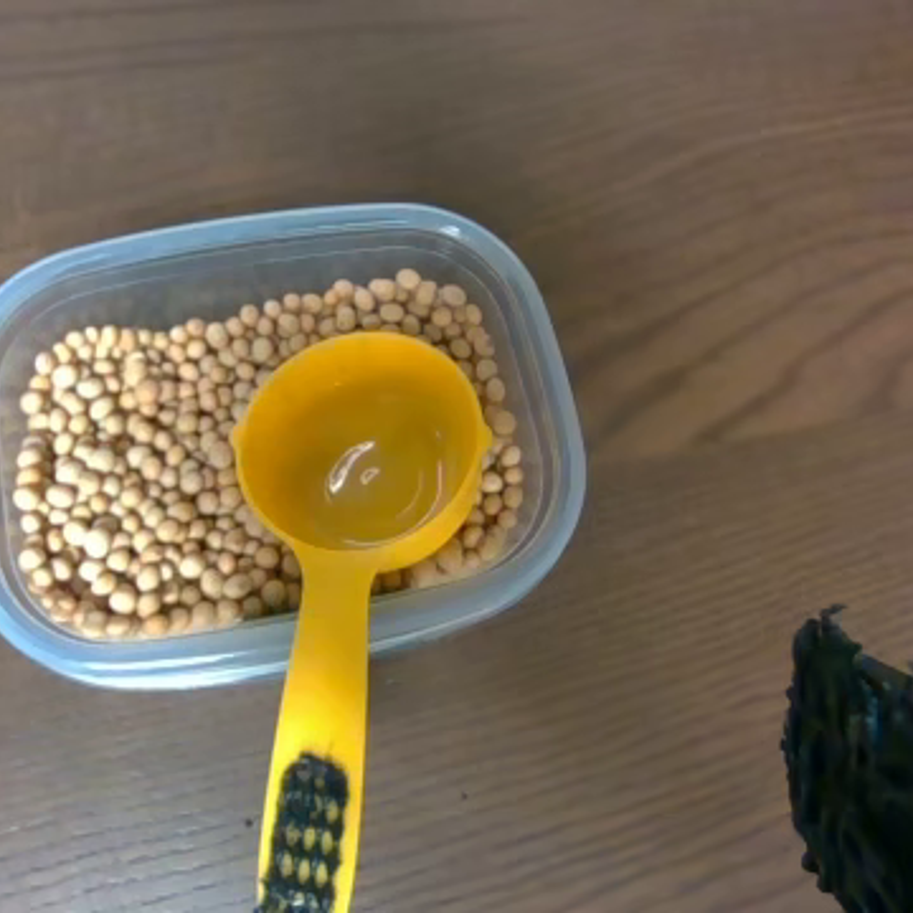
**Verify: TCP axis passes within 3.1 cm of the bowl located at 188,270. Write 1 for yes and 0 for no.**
0

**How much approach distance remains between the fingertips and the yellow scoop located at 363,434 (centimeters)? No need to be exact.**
Close to 15 cm.

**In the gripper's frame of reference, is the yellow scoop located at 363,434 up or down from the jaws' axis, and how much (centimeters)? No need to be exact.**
It's 2 cm down.

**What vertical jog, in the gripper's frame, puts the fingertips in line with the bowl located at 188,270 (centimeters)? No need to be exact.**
The gripper should go 2 cm up.

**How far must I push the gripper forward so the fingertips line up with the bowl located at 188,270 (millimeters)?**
161 mm in the pointing direction.

